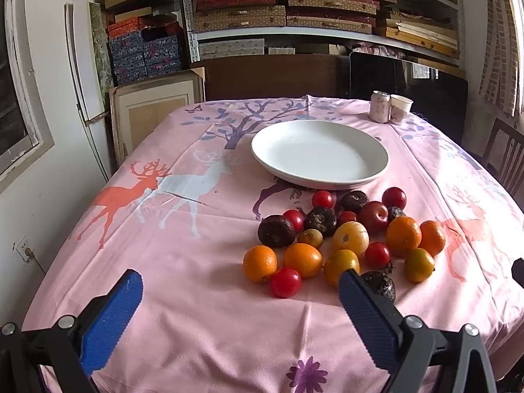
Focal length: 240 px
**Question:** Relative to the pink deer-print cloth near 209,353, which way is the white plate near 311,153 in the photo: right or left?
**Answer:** right

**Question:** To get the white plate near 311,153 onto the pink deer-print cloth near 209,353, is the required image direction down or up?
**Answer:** down

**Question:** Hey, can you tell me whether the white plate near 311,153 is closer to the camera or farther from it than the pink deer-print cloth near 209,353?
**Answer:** farther

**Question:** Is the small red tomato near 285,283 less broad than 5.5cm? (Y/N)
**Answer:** Y

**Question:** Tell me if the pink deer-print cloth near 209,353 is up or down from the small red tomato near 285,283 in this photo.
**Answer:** down

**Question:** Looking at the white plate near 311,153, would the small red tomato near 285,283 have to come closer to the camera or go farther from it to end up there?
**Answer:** farther

